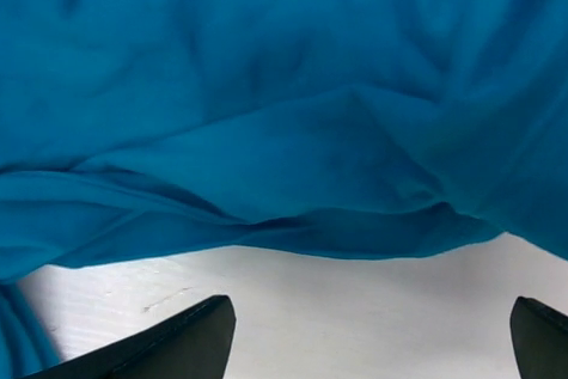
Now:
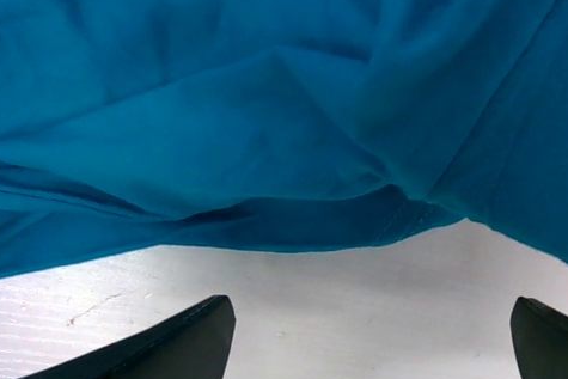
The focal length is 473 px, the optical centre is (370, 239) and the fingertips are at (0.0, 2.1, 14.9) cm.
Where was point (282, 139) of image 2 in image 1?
[352, 162]
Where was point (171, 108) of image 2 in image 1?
[259, 129]
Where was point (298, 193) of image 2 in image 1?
[359, 207]
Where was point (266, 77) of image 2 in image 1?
[342, 108]
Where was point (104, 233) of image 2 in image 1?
[188, 232]
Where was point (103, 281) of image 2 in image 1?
[179, 275]
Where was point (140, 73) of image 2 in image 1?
[236, 100]
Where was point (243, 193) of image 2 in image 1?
[315, 203]
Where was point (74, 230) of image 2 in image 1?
[165, 228]
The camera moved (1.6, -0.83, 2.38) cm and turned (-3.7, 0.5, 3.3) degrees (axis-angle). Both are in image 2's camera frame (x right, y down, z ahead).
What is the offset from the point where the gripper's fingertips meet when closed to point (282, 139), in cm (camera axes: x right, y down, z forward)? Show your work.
Same point in image 1: (352, 162)
Lens distortion: small
Without the rotation = (352, 162) rotated by (3.7, -0.5, -3.3) degrees = (342, 132)
Shift in x = 342 - 282 = 60 px
Pixels from centre = 342 - 370 = -28 px
Depth = (focal length × move right - pixels from centre × move ahead) / shift = (473 × 1.6 - (-28) × 2.38) / 60 = (756.8 - (-66.64)) / 60 = 823.44 / 60 = 13.7 cm
Right of the camera = (x - centre x) × depth / focal length = (282 - 370) × 13.7 / 473 = -2.5 cm
Down from the camera = (y - centre y) × depth / focal length = (139 - 239) × 13.7 / 473 = -2.9 cm
From the fingertips = (right, down, depth) - fingertips = (-2.5, -2.9, 13.7) - (0.0, 2.1, 14.9) = (-2.5, -5.0, -1.2) cm
If I closed now, would that point be between the fingertips? no
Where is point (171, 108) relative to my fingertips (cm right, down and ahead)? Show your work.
Same point in image 1: (259, 129)
Lens distortion: small
Without the rotation = (259, 129) rotated by (3.7, -0.5, -3.3) degrees = (246, 103)
Shift in x = 246 - 171 = 75 px
Pixels from centre = 246 - 370 = -124 px
Depth = (focal length × move right - pixels from centre × move ahead) / shift = (473 × 1.6 - (-124) × 2.38) / 75 = (756.8 - (-295.12)) / 75 = 1051.92 / 75 = 14.0 cm
Right of the camera = (x - centre x) × depth / focal length = (171 - 370) × 14.0 / 473 = -5.9 cm
Down from the camera = (y - centre y) × depth / focal length = (108 - 239) × 14.0 / 473 = -3.9 cm
From the fingertips = (right, down, depth) - fingertips = (-5.9, -3.9, 14.0) - (0.0, 2.1, 14.9) = (-5.9, -6.0, -0.9) cm
If I closed now, would that point be between the fingertips? no
